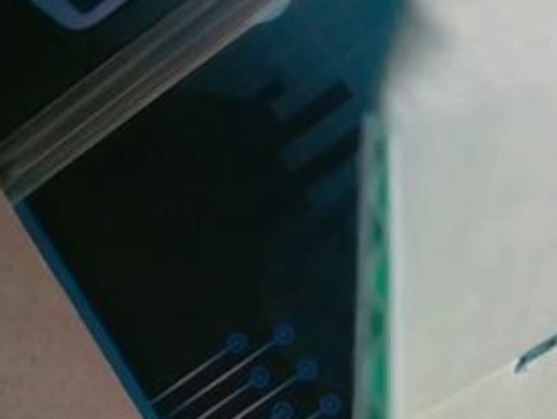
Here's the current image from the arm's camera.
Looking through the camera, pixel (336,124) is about 72.4 cm away.
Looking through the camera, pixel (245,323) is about 71.0 cm away.
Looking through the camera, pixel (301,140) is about 72.8 cm away.
